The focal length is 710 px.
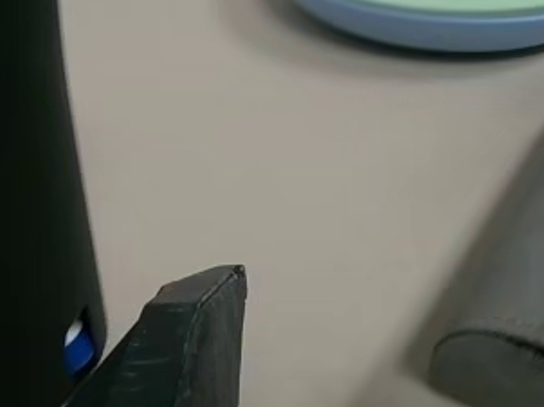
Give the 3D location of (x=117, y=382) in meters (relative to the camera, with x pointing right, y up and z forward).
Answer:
(-0.015, -0.018, 0.071)

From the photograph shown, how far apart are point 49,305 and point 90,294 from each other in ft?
0.053

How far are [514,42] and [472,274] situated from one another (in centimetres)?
15.7

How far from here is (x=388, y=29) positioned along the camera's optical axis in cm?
33.2

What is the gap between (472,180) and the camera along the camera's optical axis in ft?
0.823

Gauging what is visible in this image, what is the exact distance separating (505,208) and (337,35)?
0.151m

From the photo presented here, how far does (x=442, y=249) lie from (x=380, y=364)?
54mm

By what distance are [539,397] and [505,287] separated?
27 millimetres

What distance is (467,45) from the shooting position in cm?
32.7

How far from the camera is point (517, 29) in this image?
32.1 cm

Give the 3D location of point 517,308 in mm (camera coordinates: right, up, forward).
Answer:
(59, -25, 165)

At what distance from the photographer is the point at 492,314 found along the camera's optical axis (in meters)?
0.166

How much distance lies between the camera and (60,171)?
161mm

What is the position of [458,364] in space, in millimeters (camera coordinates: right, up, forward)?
(45, -39, 170)

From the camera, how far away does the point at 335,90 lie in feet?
1.001

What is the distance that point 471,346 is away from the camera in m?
0.167

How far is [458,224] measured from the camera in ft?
0.762

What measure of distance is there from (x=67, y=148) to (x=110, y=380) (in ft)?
0.334
